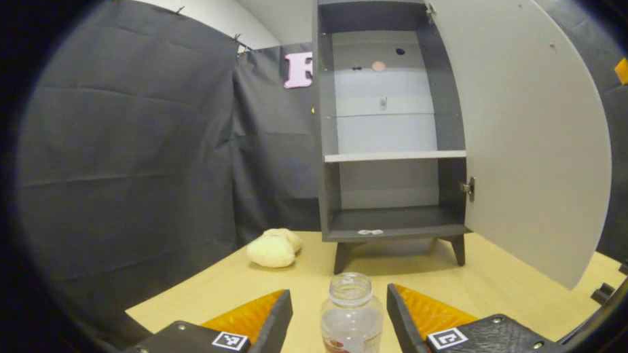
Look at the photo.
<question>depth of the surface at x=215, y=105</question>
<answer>The camera is 120.0 centimeters from the surface at x=215, y=105.</answer>
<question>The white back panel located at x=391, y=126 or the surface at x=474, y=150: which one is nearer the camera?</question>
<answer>The surface at x=474, y=150 is in front.</answer>
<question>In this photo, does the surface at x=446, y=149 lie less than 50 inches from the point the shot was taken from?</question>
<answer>yes</answer>
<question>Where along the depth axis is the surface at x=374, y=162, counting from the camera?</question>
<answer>Estimated at 75.7 centimeters.</answer>
